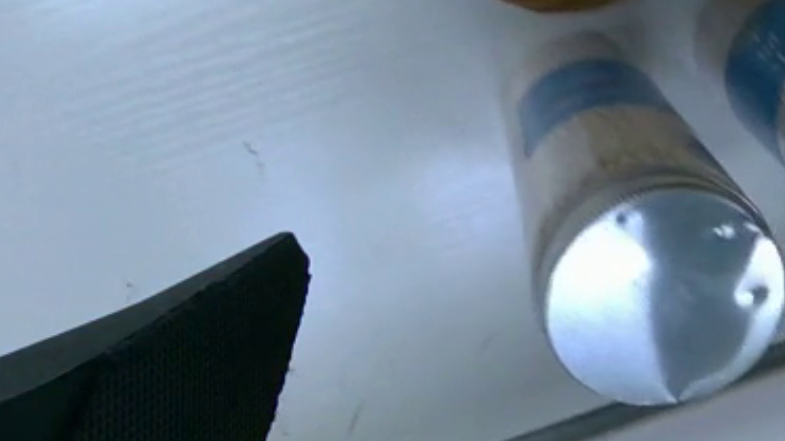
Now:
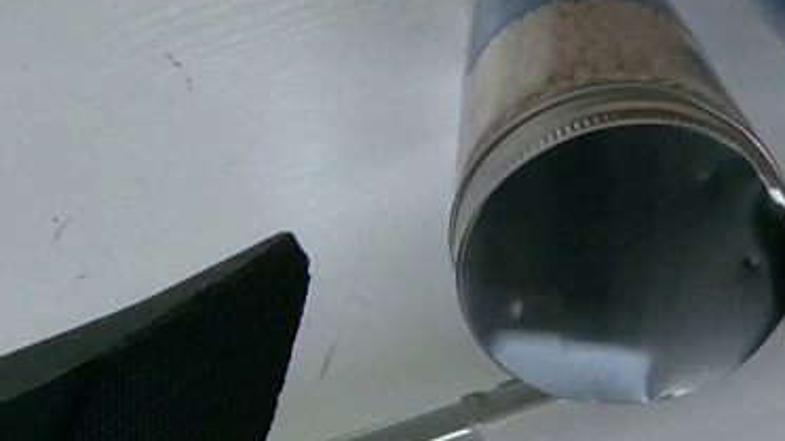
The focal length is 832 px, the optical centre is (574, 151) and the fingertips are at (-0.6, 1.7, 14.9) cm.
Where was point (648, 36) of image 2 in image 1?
[667, 132]
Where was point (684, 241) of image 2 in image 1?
[704, 278]
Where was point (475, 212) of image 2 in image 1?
[556, 262]
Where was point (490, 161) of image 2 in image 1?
[566, 223]
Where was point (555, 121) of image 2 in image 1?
[611, 194]
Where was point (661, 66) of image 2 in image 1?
[680, 153]
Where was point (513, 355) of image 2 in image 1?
[583, 368]
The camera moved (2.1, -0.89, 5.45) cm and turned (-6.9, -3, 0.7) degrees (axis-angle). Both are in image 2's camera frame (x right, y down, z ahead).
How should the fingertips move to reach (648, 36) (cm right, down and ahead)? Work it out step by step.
Match in image 1: (667, 132)
Lens distortion: small
Without the rotation = (667, 132) rotated by (6.9, 3, -0.7) degrees = (712, 29)
Parallax in x = 712 − 648 = 64 px
Pixels from centre = 712 − 574 = 138 px
Depth = (focal length × move right − pixels from centre × move ahead) ÷ parallax = (832 × 2.1 − 138 × 5.45) ÷ 64 = (1747.2 − 752.1) ÷ 64 = 995.1 ÷ 64 = 15.5 cm
Right of the camera = (x − centre x) × depth ÷ focal length = (648 − 574) × 15.5 ÷ 832 = 1.4 cm
Down from the camera = (y − centre y) × depth ÷ focal length = (36 − 151) × 15.5 ÷ 832 = -2.1 cm
From the fingertips = (right, down, depth) − fingertips = (1.4, -2.1, 15.5) − (-0.6, 1.7, 14.9) = (2.0, -3.8, 0.6) cm
If I closed now, would that point be between the fingertips? no
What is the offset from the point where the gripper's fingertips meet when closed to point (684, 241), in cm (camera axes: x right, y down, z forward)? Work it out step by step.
Match in image 1: (704, 278)
Lens distortion: small
Without the rotation = (704, 278) rotated by (6.9, 3, -0.7) degrees = (748, 176)
Parallax in y = 176 − 241 = -65 px
Pixels from centre = 176 − 151 = 25 px
Depth = (focal length × move down − pixels from centre × move ahead) ÷ parallax = (832 × (-0.89) − 25 × 5.45) ÷ (-65) = (-740.48 − 136.25) ÷ (-65) = -876.73 ÷ (-65) = 13.5 cm
Right of the camera = (x − centre x) × depth ÷ focal length = (684 − 574) × 13.5 ÷ 832 = 1.8 cm
Down from the camera = (y − centre y) × depth ÷ focal length = (241 − 151) × 13.5 ÷ 832 = 1.5 cm
From the fingertips = (right, down, depth) − fingertips = (1.8, 1.5, 13.5) − (-0.6, 1.7, 14.9) = (2.4, -0.2, -1.4) cm
If I closed now, would that point be between the fingertips? maybe
